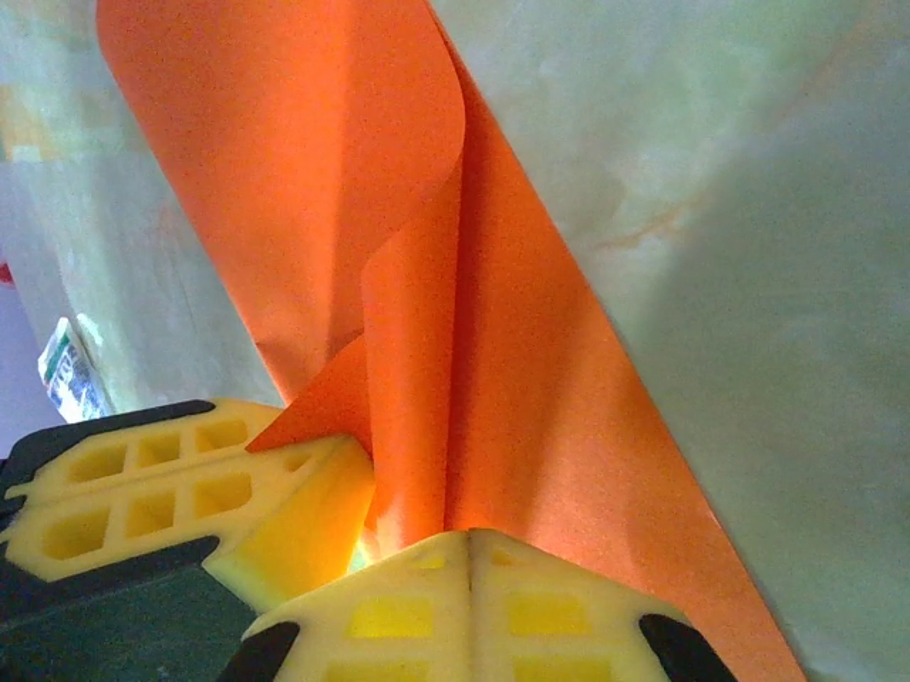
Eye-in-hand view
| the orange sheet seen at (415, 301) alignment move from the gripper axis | Left 0.9 centimetres, up 4.1 centimetres. |
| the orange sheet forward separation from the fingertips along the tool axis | 1.3 centimetres. |
